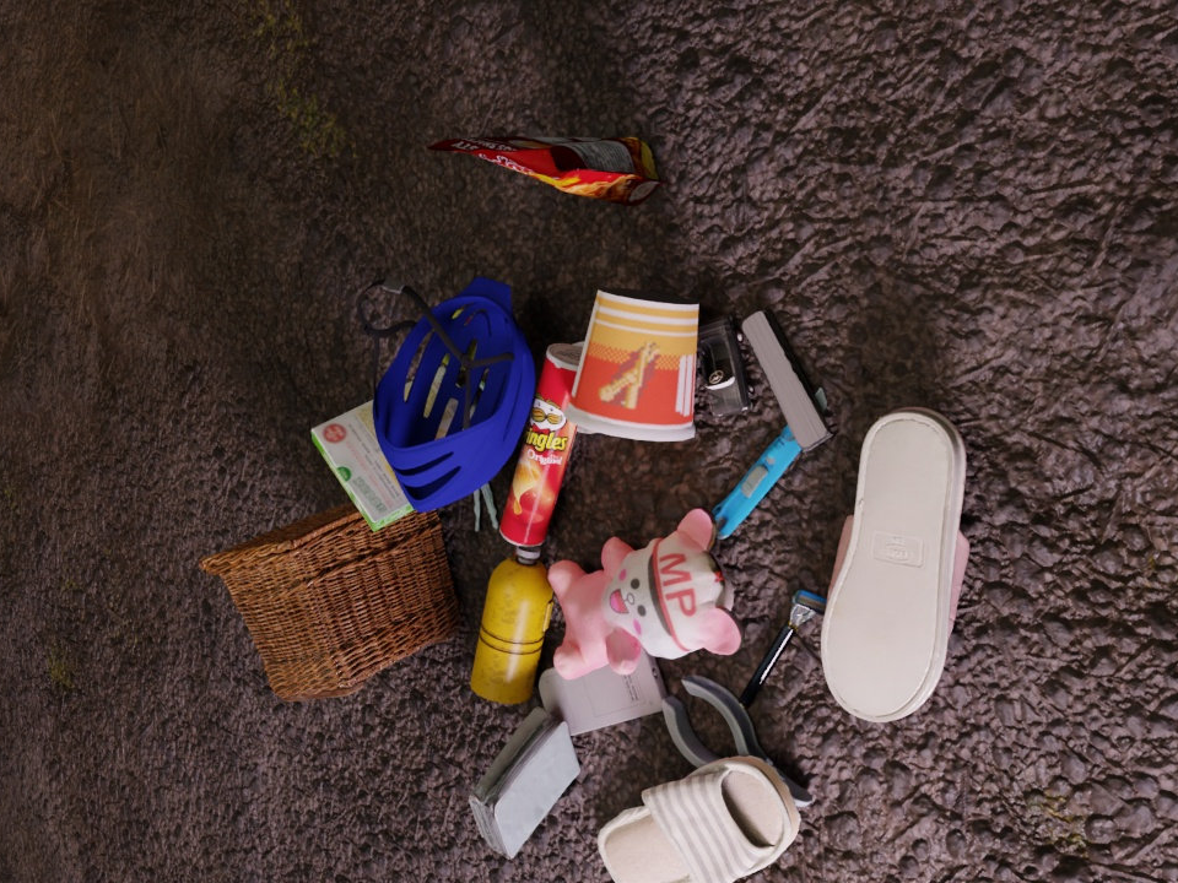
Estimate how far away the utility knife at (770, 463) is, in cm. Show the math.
Edges: (827, 401), (717, 528)
Actual size across the view ≈ 15.5 cm
Apparent size = √((827 − 717)² + (528 − 401)²) = 168 px
Focal length ≈ 1130 px
Depth = focal length × actual size ÷ apparent size = 1130 × 15.5 ÷ 168 = 104.3 cm
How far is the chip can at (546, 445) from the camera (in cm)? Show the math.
Edges: (575, 343), (520, 547)
Actual size across the view ≈ 21.8 cm
Apparent size = √((575 − 520)² + (547 − 343)²) = 211 px
Depth = focal length × actual size ÷ apparent size = 1130 × 21.8 ÷ 211 = 116.7 cm
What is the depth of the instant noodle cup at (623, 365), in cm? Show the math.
Edges: (631, 295), (631, 440)
Actual size across the view ≈ 13.4 cm
Apparent size = 440 − 295 = 145 px
Depth = focal length × actual size ÷ apparent size = 1130 × 13.4 ÷ 145 = 104.4 cm
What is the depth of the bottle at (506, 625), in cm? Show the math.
Edges: (531, 548), (500, 704)
Actual size across the view ≈ 17.1 cm
Apparent size = √((531 − 500)² + (704 − 548)²) = 159 px
Depth = focal length × actual size ÷ apparent size = 1130 × 17.1 ÷ 159 = 121.5 cm
